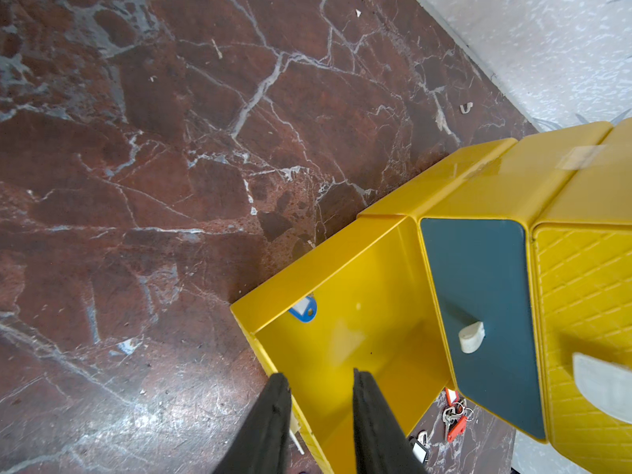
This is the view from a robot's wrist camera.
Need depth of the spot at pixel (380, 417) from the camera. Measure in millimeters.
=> 71 mm.
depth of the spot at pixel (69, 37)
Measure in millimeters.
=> 152 mm.
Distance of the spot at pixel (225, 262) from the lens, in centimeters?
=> 20.9 cm.
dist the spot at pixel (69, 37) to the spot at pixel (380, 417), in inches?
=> 9.1 in.
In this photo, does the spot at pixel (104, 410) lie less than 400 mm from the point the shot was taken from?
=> Yes.
